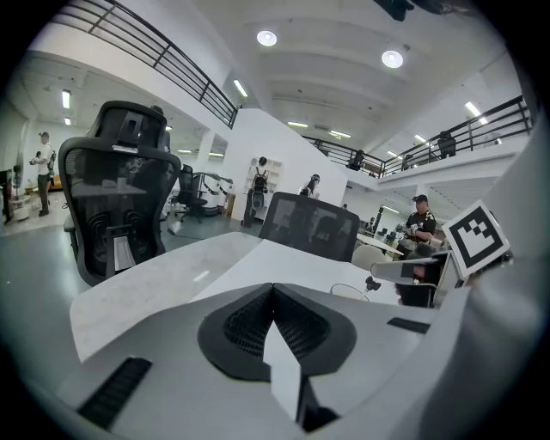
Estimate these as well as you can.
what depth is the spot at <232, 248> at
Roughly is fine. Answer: roughly 44 centimeters
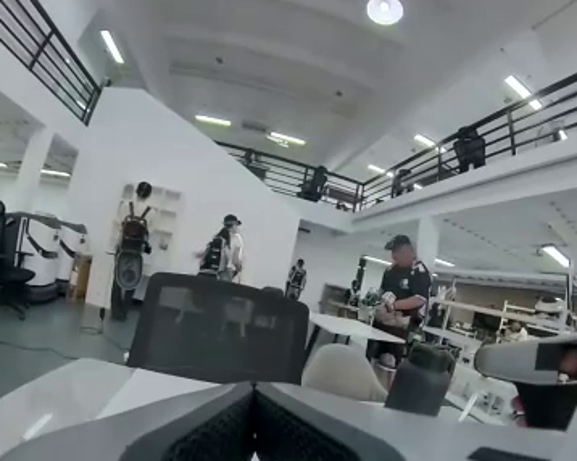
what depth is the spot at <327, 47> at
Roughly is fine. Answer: roughly 448 centimeters
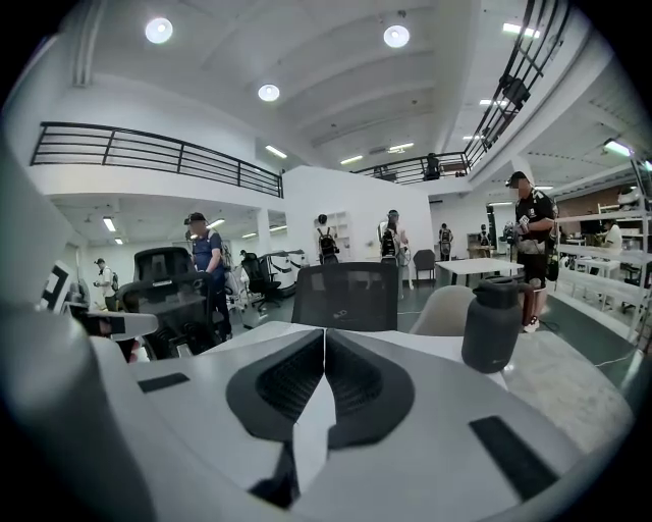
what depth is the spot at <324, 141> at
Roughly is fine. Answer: roughly 523 centimeters
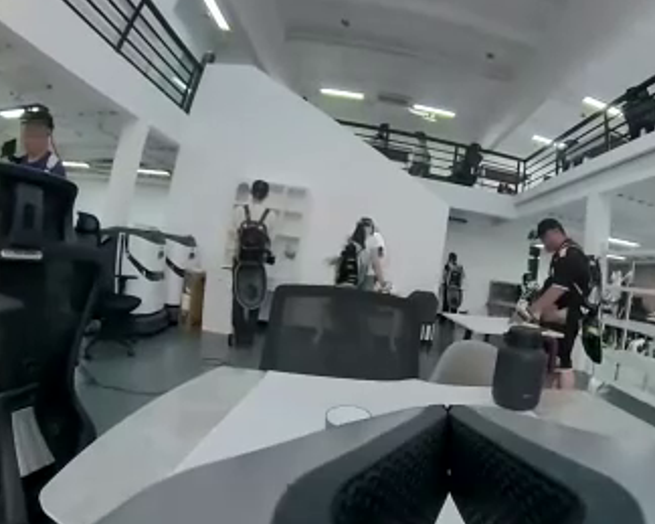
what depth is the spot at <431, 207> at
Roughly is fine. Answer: roughly 376 centimeters
